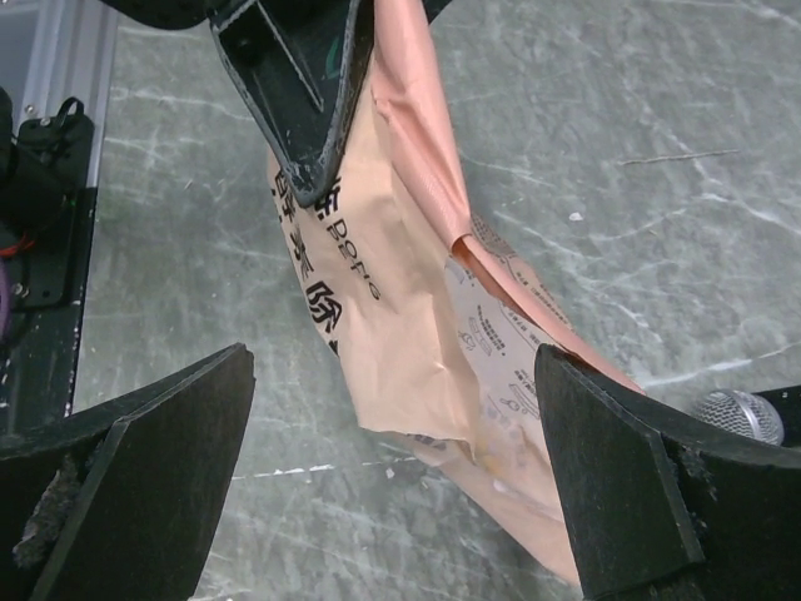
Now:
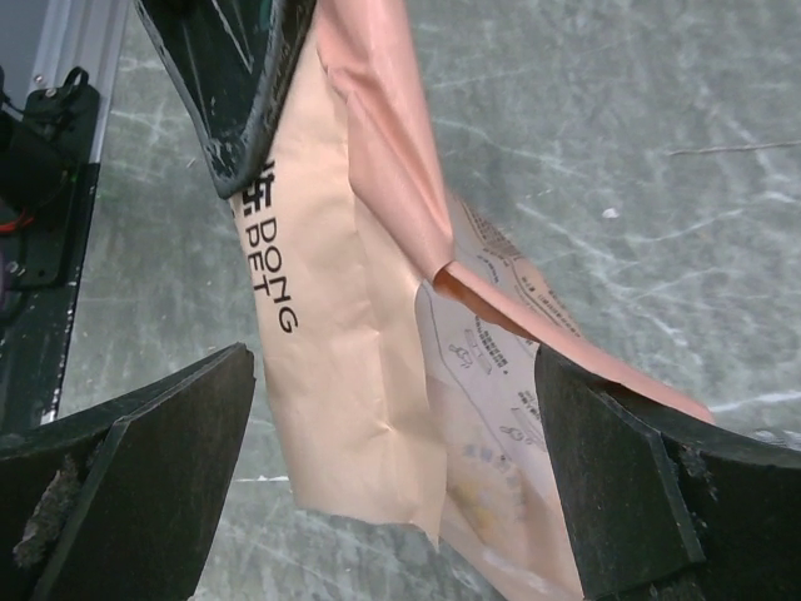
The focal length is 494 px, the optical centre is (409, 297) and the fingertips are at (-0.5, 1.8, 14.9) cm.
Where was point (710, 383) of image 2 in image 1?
[669, 358]
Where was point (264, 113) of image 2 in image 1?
[336, 141]
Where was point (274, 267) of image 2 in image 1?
[353, 255]
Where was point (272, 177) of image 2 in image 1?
[338, 188]
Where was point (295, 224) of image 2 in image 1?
[359, 221]
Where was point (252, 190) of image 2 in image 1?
[323, 200]
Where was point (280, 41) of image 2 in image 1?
[348, 87]
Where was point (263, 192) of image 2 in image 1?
[331, 200]
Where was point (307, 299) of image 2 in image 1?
[381, 276]
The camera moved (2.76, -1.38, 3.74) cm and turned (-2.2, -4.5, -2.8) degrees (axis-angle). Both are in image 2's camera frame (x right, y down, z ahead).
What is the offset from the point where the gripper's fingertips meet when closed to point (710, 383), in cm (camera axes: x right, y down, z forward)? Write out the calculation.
Match in image 1: (669, 358)
Lens distortion: small
Corrected for the turn = (669, 358) rotated by (2.2, 4.5, 2.8) degrees = (716, 355)
Parallax in y = 355 − 383 = -28 px
Pixels from centre = 355 − 297 = 58 px
Depth = (focal length × move down − pixels from centre × move ahead) / parallax = (494 × (-1.38) − 58 × 3.74) / (-28) = (-681.72 − 216.92) / (-28) = -898.64 / (-28) = 32.1 cm
Right of the camera ≈ 19.8 cm
Down from the camera ≈ 5.7 cm
From the fingertips = (right, down, depth) − fingertips = (19.8, 5.7, 32.1) − (-0.5, 1.8, 14.9) = (20.3, 3.9, 17.2) cm
Between the fingers? no
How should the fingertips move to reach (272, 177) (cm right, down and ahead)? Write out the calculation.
Match in image 1: (338, 188)
Lens distortion: small
Corrected for the turn = (338, 188) rotated by (2.2, 4.5, 2.8) degrees = (383, 166)
Parallax in x = 383 − 272 = 111 px
Pixels from centre = 383 − 409 = -26 px
Depth = (focal length × move right − pixels from centre × move ahead) / parallax = (494 × 2.76 − (-26) × 3.74) / 111 = (1363.44 − (-97.24)) / 111 = 1460.68 / 111 = 13.2 cm
Right of the camera = (x − centre x) × depth / focal length = (272 − 409) × 13.2 / 494 = -3.7 cm
Down from the camera = (y − centre y) × depth / focal length = (177 − 297) × 13.2 / 494 = -3.2 cm
From the fingertips = (right, down, depth) − fingertips = (-3.7, -3.2, 13.2) − (-0.5, 1.8, 14.9) = (-3.2, -5.0, -1.7) cm
Between the fingers? no
